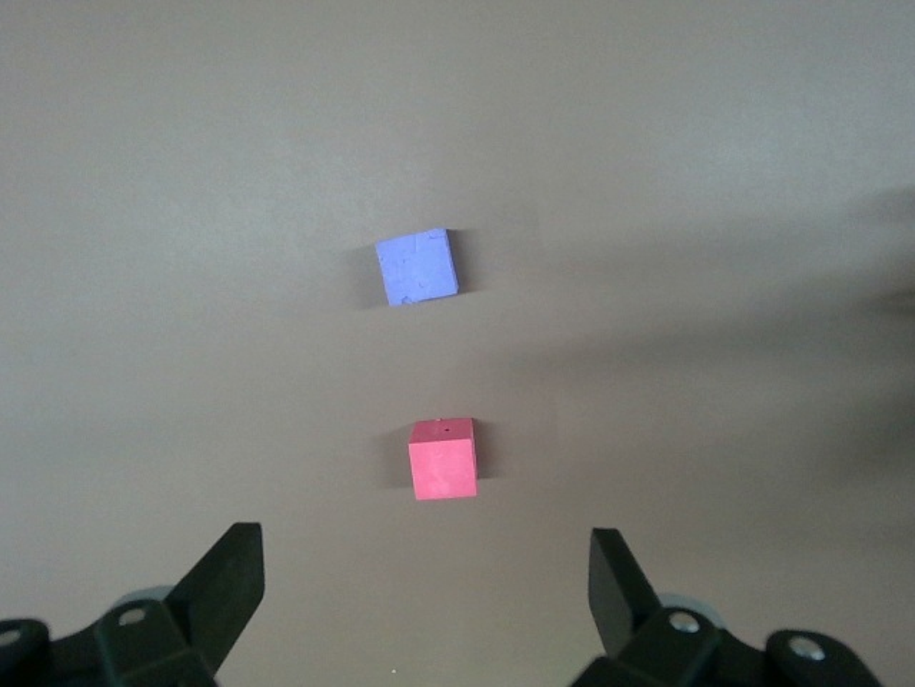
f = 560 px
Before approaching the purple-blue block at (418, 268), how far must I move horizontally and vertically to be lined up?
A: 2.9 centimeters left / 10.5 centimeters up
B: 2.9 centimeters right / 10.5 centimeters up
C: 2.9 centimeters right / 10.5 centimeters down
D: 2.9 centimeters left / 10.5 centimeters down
A
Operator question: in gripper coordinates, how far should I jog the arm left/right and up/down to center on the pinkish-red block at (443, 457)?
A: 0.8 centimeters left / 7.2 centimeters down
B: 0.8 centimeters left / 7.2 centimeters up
A
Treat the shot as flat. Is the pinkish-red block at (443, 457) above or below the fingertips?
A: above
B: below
A
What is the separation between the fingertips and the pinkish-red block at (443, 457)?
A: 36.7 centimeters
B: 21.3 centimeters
A
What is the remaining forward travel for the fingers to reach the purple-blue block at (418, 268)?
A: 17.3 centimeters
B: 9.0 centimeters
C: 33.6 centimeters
C
